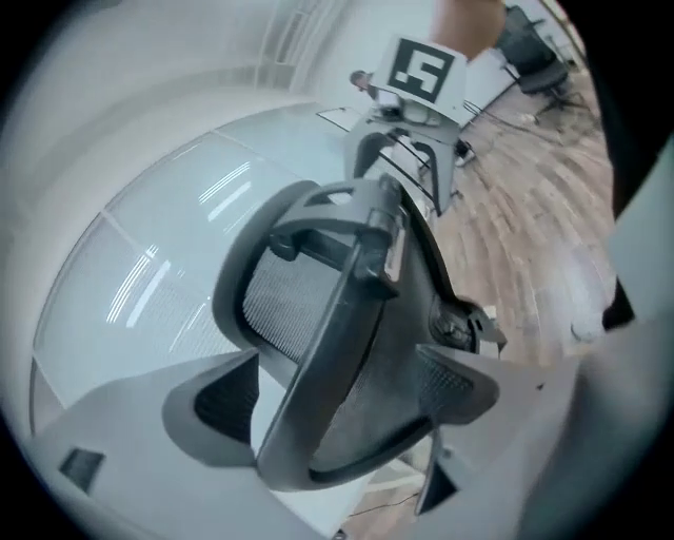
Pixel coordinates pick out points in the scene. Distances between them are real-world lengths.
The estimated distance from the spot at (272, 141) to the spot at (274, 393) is 180.4 centimeters.
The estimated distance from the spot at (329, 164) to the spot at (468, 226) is 139.4 centimeters.
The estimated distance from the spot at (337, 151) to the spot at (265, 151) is 82.9 centimeters.
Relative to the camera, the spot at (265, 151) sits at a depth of 105.0 centimeters.
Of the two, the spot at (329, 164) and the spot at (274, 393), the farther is the spot at (329, 164).
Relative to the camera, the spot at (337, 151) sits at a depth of 152.4 centimeters.
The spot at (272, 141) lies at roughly 111.6 centimeters from the camera.
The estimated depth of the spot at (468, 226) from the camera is 113.5 centimeters.
